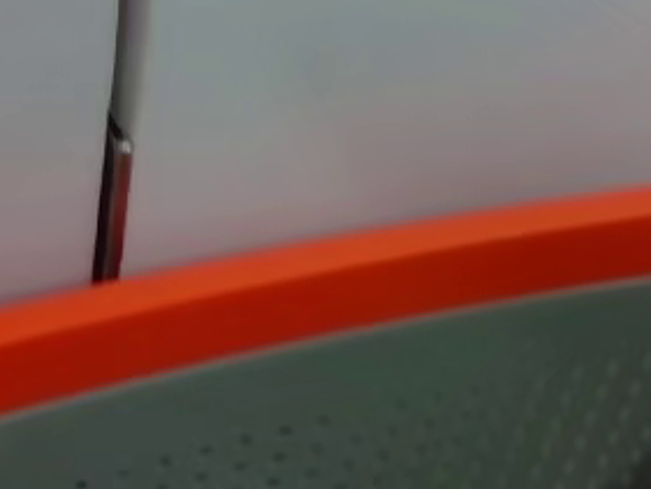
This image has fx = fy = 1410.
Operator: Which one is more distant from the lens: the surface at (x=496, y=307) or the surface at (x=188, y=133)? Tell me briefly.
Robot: That would be the surface at (x=496, y=307).
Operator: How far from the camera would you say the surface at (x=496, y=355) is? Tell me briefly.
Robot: Looks like 34.0 cm.
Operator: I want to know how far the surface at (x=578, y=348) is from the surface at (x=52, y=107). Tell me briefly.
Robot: It's about 15.0 cm.
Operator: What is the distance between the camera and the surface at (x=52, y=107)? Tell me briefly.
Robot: Depth: 26.4 cm.
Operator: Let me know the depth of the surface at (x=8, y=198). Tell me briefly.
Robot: The depth is 27.5 cm.
